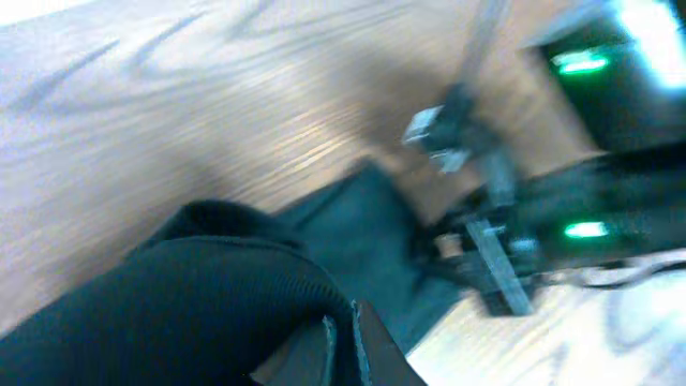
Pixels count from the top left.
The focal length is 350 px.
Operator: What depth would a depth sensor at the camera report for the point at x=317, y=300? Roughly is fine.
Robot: roughly 4 inches
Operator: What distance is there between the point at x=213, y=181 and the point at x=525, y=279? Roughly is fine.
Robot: roughly 10 inches
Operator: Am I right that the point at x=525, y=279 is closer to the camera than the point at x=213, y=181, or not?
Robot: yes
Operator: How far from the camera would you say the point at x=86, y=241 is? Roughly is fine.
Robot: roughly 11 inches
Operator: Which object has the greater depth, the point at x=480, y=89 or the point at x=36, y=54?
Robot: the point at x=480, y=89
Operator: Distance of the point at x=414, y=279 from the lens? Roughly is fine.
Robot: roughly 12 inches
